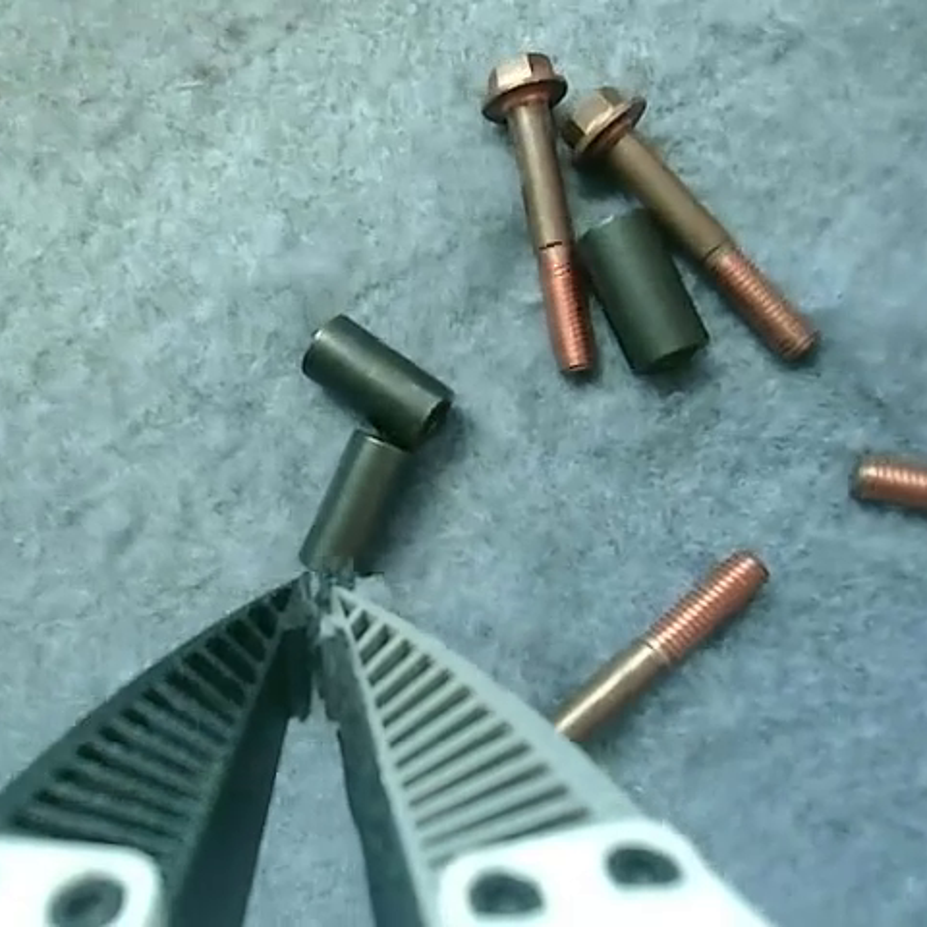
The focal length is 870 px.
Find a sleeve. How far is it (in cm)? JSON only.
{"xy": [365, 501], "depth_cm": 20.1}
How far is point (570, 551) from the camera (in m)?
0.203
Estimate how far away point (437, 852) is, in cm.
8.0
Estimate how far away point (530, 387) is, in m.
0.208
